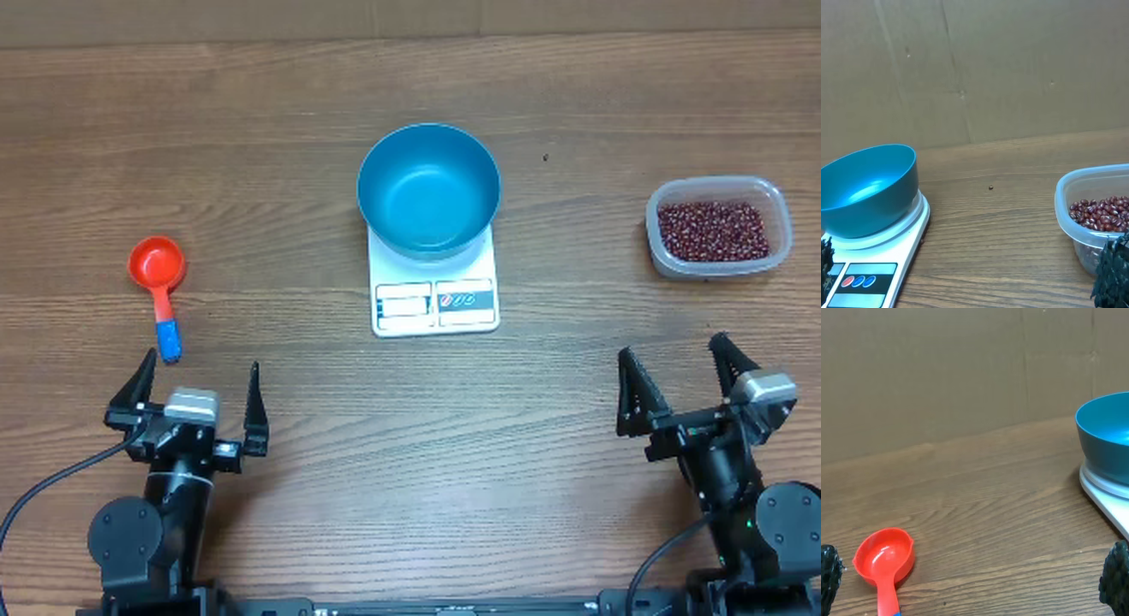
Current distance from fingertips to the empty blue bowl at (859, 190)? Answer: 0.395 metres
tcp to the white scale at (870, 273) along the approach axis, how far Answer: 0.162 metres
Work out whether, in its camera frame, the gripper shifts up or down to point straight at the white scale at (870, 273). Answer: down
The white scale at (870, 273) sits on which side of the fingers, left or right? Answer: left
